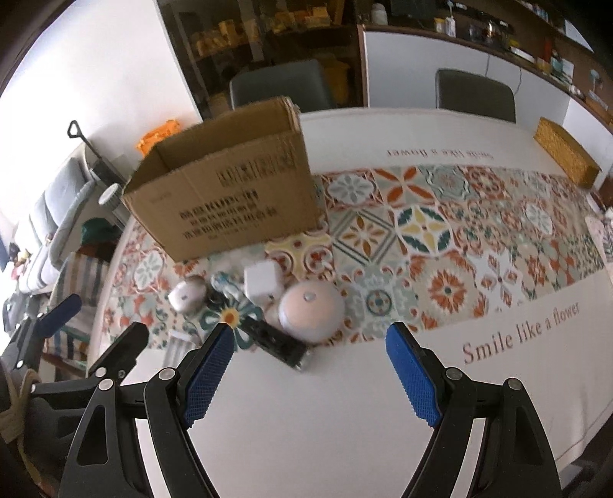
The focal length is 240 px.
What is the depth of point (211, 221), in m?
0.28
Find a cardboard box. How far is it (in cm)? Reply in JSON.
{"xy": [230, 182], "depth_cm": 23.5}
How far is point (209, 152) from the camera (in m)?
0.33
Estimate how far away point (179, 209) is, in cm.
24.7
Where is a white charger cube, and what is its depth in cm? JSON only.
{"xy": [264, 287], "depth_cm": 26.3}
